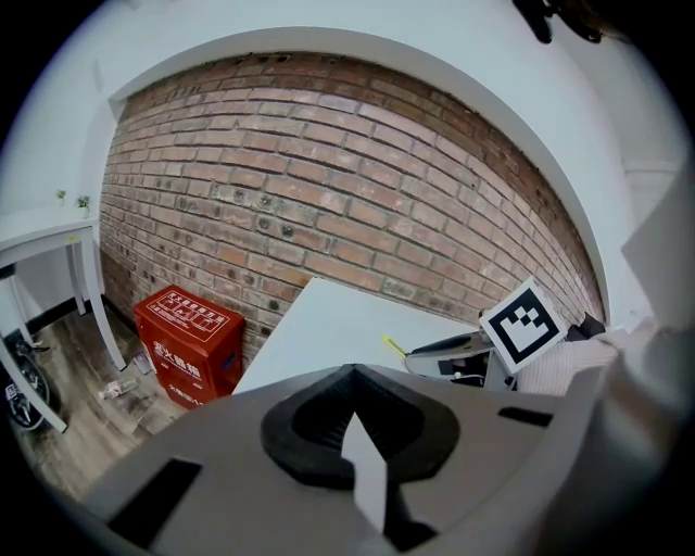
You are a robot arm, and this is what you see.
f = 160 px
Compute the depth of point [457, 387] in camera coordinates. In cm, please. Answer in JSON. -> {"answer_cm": 6.4}
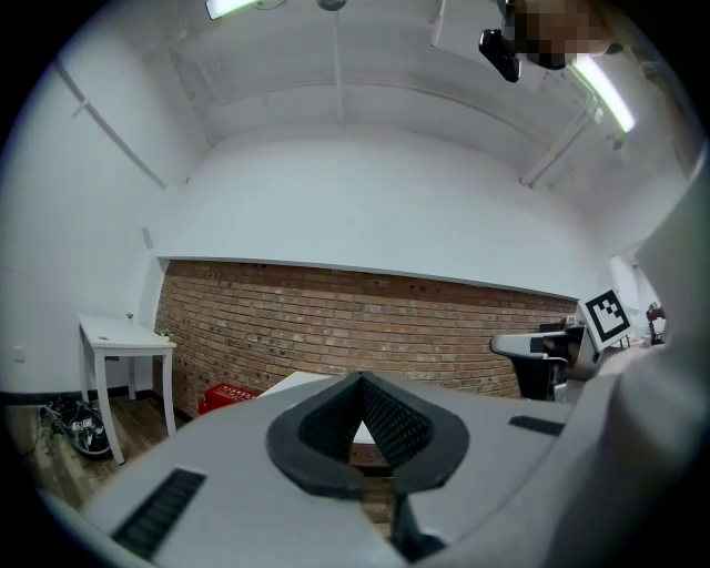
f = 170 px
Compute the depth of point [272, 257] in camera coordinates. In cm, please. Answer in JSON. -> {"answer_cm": 100.2}
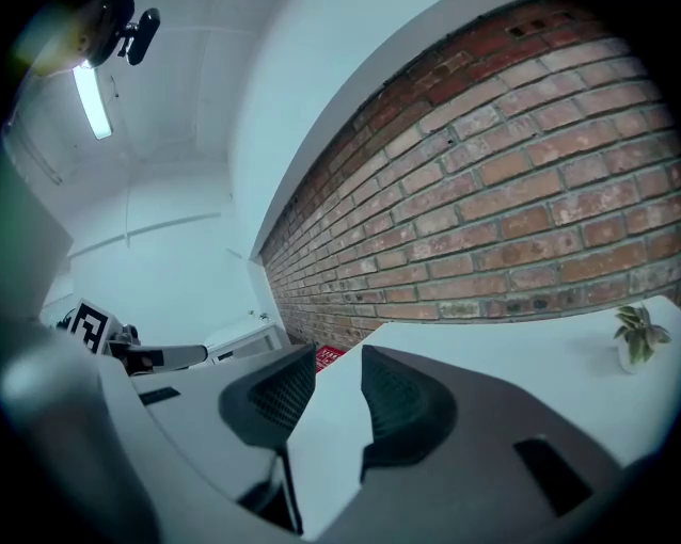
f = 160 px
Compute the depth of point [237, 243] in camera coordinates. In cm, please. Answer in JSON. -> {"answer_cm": 177.7}
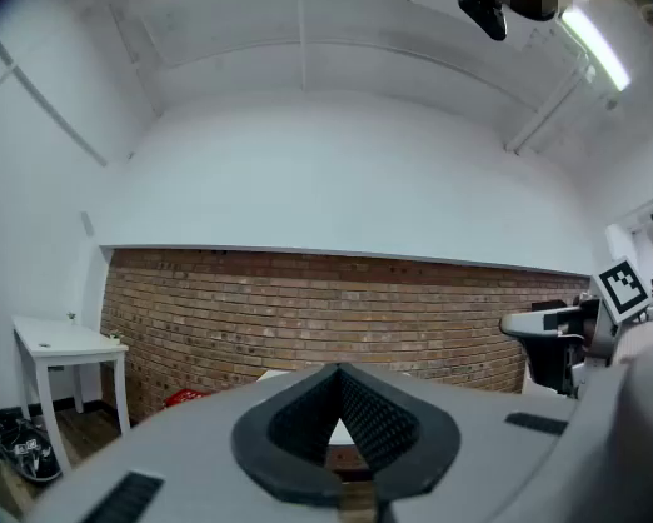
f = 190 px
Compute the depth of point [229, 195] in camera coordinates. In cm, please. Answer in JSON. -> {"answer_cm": 110.4}
